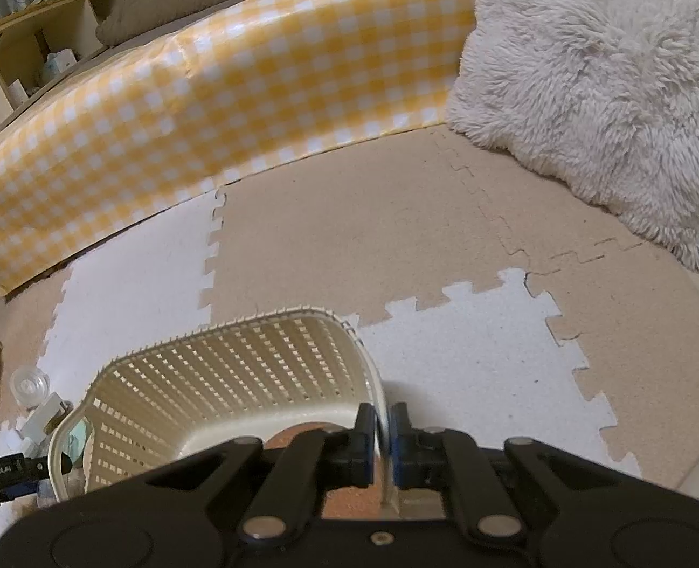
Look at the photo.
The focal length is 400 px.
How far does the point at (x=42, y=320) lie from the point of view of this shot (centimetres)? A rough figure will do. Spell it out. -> Forty-seven centimetres
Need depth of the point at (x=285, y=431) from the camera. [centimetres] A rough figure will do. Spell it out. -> Twenty-five centimetres
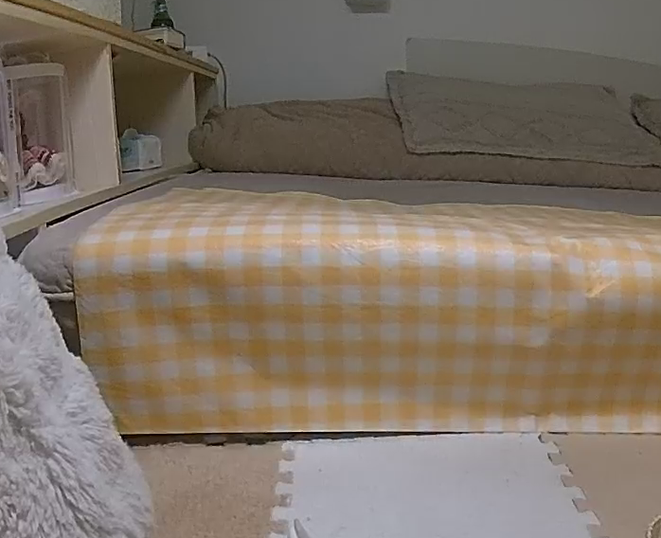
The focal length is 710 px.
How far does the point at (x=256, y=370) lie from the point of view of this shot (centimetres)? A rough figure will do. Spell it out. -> Seventy-six centimetres
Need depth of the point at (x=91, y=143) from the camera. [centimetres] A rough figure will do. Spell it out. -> One hundred thirteen centimetres
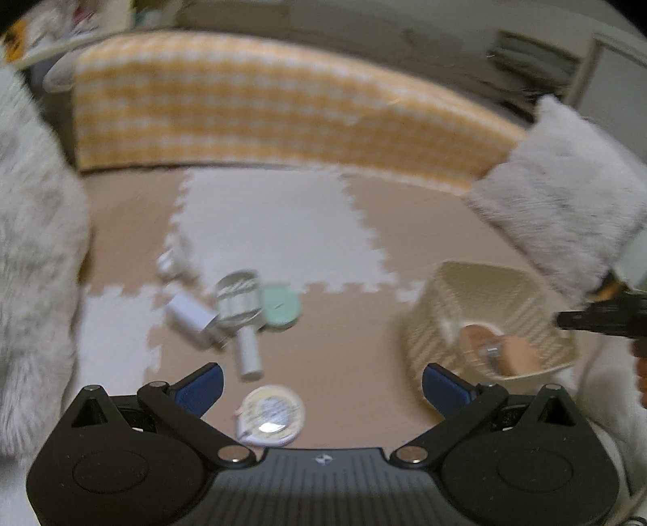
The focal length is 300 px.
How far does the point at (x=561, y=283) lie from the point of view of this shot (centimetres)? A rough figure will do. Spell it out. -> Forty-nine centimetres
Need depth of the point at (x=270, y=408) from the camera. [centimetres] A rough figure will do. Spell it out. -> Twenty-four centimetres
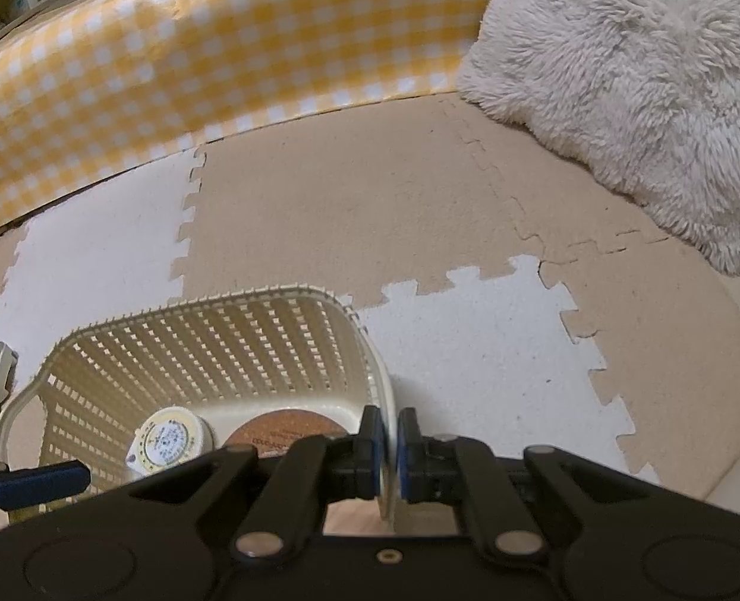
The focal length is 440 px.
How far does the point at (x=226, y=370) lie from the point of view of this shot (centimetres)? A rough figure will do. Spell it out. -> Twenty-five centimetres
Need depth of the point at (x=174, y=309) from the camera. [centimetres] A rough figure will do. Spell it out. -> Twenty-one centimetres
